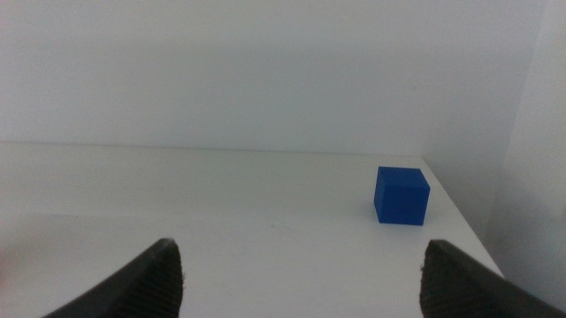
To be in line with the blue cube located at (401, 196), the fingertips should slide 0.133 meters right.
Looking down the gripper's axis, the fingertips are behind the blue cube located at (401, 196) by 0.326 meters.
